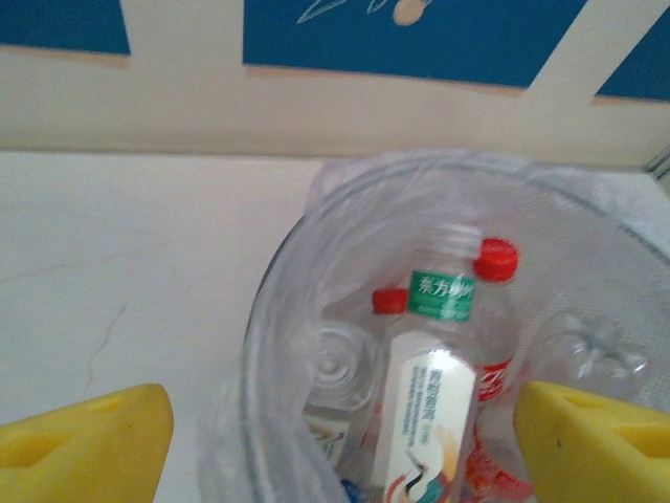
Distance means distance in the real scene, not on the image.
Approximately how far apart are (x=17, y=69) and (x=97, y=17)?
4.65 inches

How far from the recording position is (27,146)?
1.756 feet

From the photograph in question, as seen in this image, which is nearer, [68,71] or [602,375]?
[602,375]

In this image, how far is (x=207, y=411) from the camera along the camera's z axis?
1.301 feet

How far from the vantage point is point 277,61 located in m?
0.502

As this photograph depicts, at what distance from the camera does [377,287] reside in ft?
0.986

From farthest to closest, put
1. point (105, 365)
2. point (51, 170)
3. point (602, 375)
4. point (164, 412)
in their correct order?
point (51, 170) → point (105, 365) → point (602, 375) → point (164, 412)

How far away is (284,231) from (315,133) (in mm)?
171

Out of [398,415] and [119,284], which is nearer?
[398,415]

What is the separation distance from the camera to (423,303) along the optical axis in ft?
0.836

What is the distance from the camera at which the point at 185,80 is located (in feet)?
1.644

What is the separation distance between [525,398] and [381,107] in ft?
1.821

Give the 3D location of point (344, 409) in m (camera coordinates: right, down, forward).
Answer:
(0.006, 0.094, 0.244)

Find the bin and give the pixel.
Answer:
(281, 362)

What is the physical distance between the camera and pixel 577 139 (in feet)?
2.375

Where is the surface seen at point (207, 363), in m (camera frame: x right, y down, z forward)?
(-0.131, 0.115, 0.422)

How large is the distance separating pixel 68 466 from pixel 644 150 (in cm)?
98.9

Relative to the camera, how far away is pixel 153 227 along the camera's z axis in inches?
19.50
